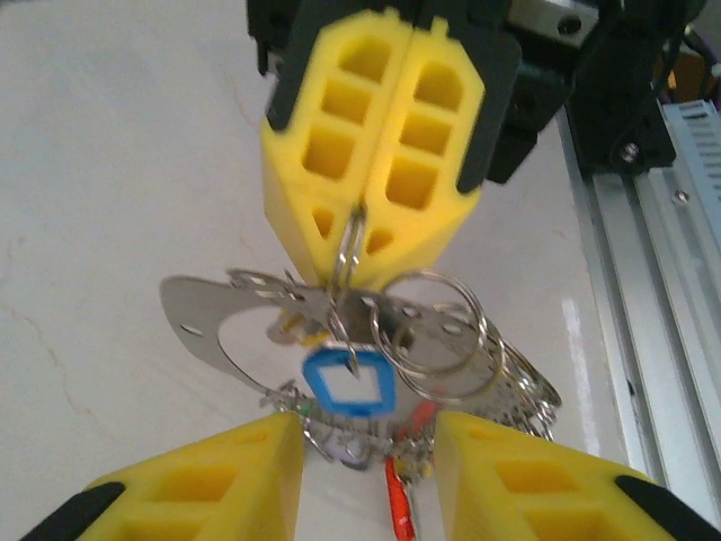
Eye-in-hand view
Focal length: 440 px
Query: A scanner reads this picture one horizontal line at a time, beginning with the top line. Which of the red tag seen at [400, 502] or the blue tag seen at [349, 383] does it reach first?
Result: the blue tag
Query: A gripper starting at the camera moves straight at a fixed speed. Which of the blue tag seen at [349, 383] or the red tag seen at [400, 502] takes less time to reach?
Result: the blue tag
Query: Which image half, left or right, should the arm drop a lid in so it shares a side with the part of the flat metal plate seen at [210, 321]?
Result: left
